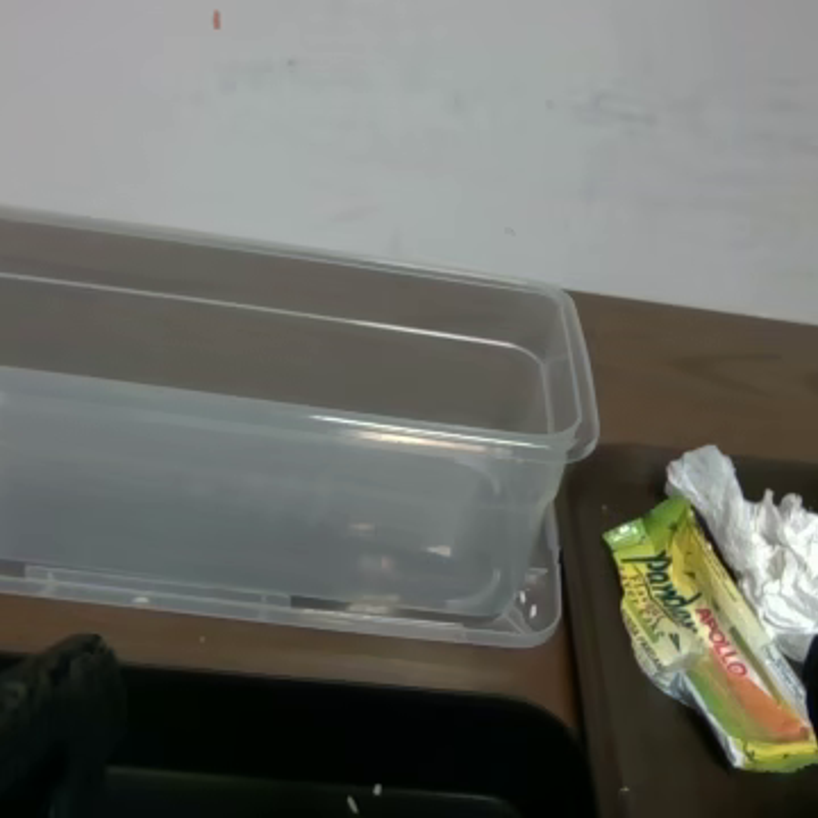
Query: If the snack wrapper at pixel (710, 657) were knocked straight sideways toward the closer of the photo's left and right edges, which edge would it head for, left or right?
Result: Right
Query: With respect to the snack wrapper at pixel (710, 657), does a leftward slide of the gripper in the camera image move it away from it or toward it?
Result: Away from it
